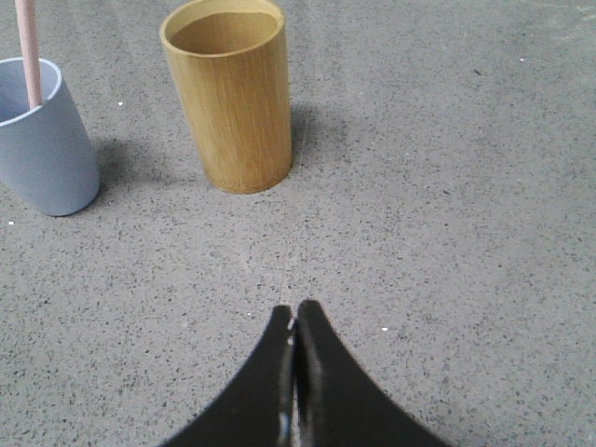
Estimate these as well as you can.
What's the depth to pixel column 528, row 333? Report lengths in cm. Digits only.
=> 29.7
In this picture, how far from the camera is pixel column 143, row 269? Report lengths in cm. Digits only.
=> 33.9
Need depth of pixel column 280, row 281 from the camera. Report lengths in cm. Digits only.
=> 32.8
Pixel column 366, row 303 — depth? Report lengths in cm. Digits only.
=> 31.5
